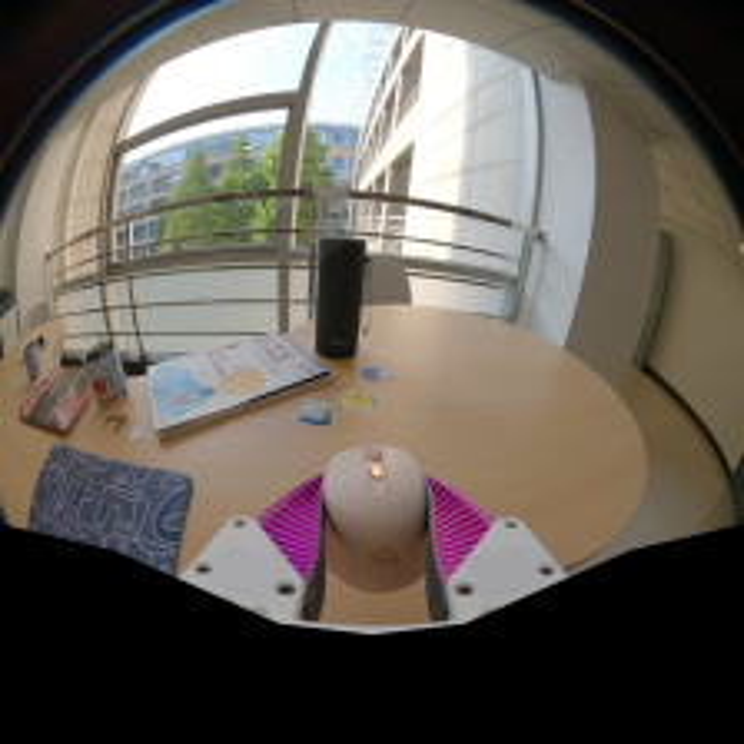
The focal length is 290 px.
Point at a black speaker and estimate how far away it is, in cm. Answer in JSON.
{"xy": [343, 260], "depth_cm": 44.8}
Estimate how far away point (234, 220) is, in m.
1.389
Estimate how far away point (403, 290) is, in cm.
130.2
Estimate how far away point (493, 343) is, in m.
0.686
